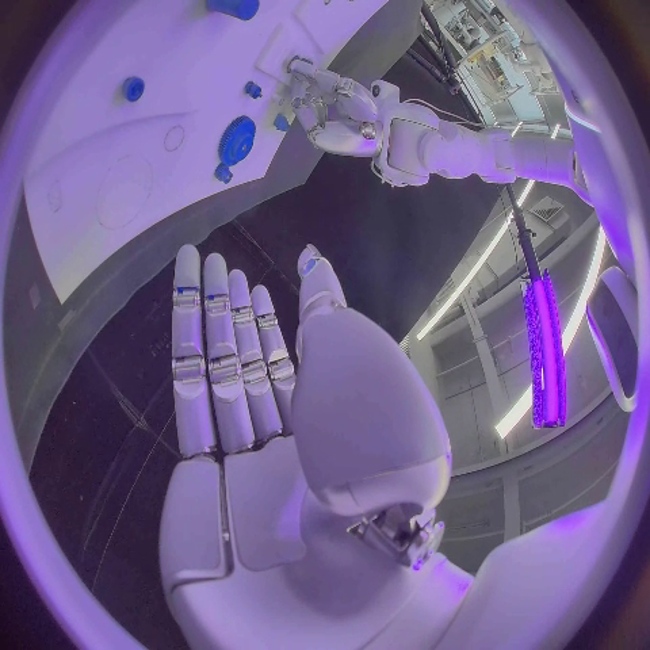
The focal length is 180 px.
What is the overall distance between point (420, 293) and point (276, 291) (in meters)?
0.966

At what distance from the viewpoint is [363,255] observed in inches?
39.42

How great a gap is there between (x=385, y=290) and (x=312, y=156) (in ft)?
2.633

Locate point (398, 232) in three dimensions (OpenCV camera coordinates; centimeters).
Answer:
(46.9, -43.1, 95.8)

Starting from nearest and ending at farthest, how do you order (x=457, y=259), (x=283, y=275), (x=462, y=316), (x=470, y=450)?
(x=283, y=275), (x=457, y=259), (x=470, y=450), (x=462, y=316)

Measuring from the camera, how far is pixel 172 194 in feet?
0.500

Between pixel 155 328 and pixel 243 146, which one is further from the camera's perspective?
pixel 155 328

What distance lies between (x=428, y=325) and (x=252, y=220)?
7.163 feet

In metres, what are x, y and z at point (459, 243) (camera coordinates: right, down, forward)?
(0.992, -0.457, 1.009)

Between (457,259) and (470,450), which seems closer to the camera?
(457,259)

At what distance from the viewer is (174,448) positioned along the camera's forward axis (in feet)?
1.540

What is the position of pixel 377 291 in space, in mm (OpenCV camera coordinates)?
(371, -164, 1116)

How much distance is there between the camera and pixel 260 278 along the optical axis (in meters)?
0.768

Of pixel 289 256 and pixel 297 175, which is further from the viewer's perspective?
pixel 289 256

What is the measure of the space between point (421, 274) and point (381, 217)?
0.439 m

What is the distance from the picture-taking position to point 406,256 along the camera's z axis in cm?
103.0

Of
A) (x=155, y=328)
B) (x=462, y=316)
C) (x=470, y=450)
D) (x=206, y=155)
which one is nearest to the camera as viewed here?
(x=206, y=155)

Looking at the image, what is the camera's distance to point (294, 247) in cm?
89.9

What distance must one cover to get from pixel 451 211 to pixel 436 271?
0.344 meters

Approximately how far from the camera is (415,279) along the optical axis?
1.103 meters

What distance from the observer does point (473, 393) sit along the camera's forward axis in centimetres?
178.0

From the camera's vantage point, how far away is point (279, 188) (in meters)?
0.495

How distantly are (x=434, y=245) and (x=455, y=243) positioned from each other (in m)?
0.205
